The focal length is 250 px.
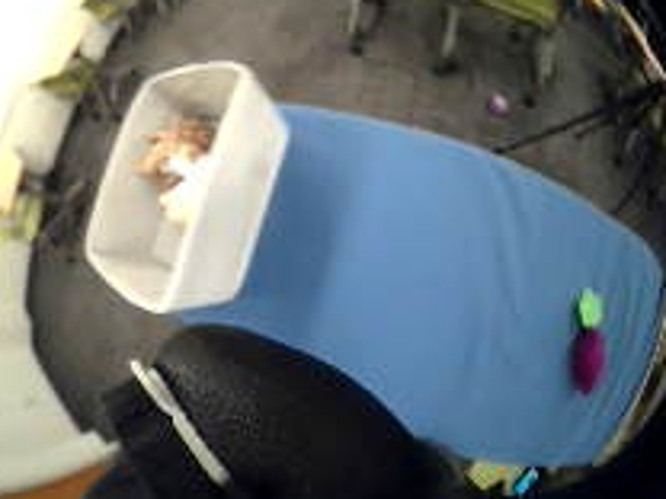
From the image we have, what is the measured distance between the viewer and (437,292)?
37.8 cm

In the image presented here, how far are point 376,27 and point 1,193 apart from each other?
9.587 ft

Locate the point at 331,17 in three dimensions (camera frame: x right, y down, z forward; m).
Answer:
(0.130, -1.335, 1.117)

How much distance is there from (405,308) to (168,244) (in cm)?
42.7

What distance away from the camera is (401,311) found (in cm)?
38.1

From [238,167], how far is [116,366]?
1.722 meters

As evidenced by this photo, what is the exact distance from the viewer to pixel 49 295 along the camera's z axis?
121.3cm

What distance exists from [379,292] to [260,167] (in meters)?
0.256

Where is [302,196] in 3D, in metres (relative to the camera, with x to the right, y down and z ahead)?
(-0.046, -0.085, 0.399)

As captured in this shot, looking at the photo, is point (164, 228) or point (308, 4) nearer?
point (164, 228)

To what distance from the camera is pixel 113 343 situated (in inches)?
45.10

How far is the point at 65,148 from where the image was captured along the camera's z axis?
1.196m

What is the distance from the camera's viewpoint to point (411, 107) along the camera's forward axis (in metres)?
1.076

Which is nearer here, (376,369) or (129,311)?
(376,369)

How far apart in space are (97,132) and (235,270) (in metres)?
2.030

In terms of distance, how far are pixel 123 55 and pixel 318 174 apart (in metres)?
2.506

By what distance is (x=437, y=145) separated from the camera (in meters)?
0.382

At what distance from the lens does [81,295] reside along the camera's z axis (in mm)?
1175

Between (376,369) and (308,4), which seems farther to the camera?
(308,4)

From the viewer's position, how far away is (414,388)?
0.372m

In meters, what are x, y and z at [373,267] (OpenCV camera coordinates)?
(0.059, 0.026, 0.387)
